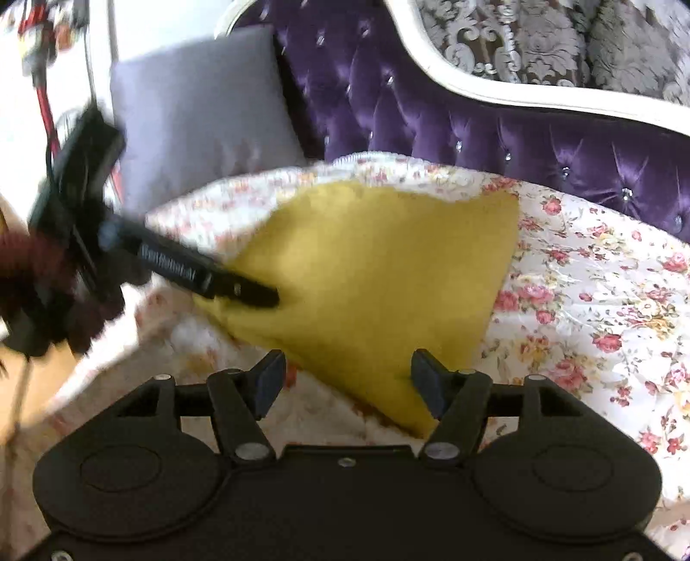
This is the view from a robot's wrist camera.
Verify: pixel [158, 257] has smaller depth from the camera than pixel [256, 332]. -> Yes.
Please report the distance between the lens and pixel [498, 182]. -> 37.7 centimetres.
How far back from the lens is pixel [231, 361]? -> 18.2 centimetres.
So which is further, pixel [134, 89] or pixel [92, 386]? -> Pixel [134, 89].
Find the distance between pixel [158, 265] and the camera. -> 16.4 centimetres.
